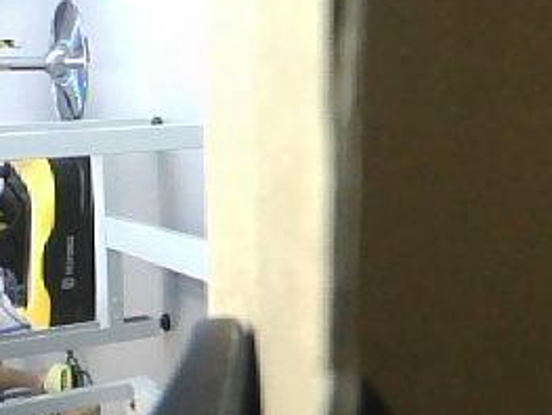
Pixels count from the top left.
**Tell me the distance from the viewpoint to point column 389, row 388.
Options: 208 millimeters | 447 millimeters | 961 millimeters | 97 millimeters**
97 millimeters

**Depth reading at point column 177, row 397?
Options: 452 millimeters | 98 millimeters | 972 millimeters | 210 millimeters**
98 millimeters

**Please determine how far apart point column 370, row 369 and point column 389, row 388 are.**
3 millimeters

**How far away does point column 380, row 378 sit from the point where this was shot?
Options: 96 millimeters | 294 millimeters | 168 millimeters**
96 millimeters

